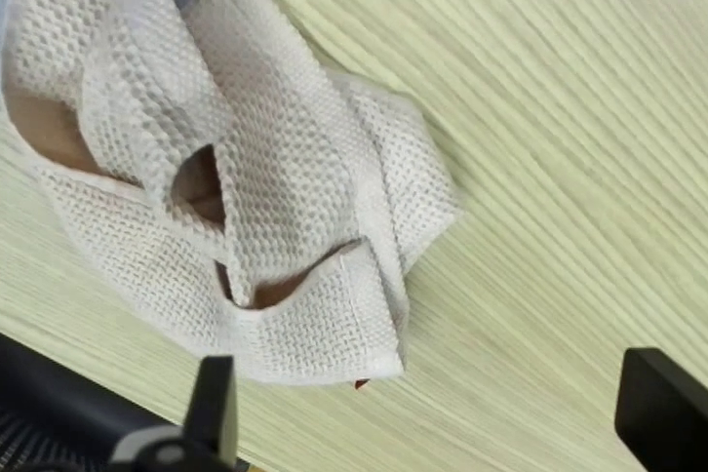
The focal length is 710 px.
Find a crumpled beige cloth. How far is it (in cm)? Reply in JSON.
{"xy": [288, 181], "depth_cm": 32.3}
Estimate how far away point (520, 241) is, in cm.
38.8
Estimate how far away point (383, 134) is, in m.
0.331
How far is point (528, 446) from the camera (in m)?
0.481
